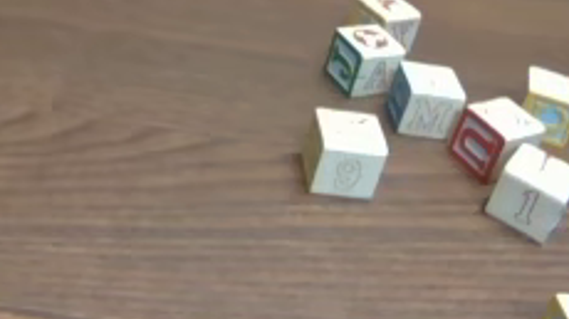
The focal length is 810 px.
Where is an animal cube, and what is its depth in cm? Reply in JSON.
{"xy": [345, 147], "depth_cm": 36.2}
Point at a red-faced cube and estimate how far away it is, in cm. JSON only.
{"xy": [498, 127], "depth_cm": 39.8}
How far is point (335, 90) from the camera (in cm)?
45.7
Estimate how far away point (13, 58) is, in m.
0.429
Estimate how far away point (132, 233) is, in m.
0.333
